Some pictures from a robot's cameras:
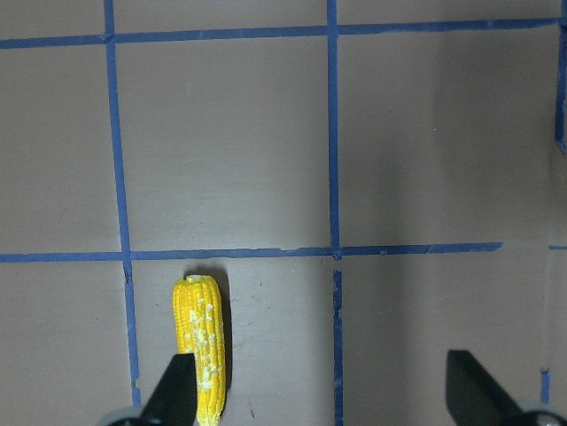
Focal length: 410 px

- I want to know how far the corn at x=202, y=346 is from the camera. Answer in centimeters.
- 42.4 centimetres
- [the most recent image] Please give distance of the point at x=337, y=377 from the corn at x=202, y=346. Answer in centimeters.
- 16.4 centimetres
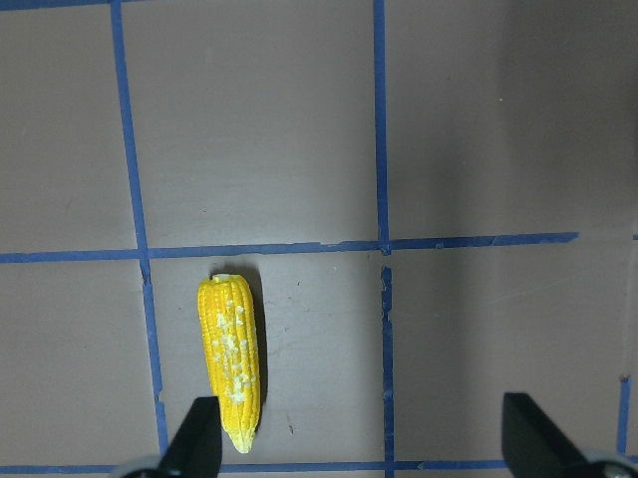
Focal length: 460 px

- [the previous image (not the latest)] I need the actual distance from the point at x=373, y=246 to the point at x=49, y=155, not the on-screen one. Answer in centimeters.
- 37.4 centimetres
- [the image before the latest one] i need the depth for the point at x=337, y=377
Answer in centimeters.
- 47.6 centimetres
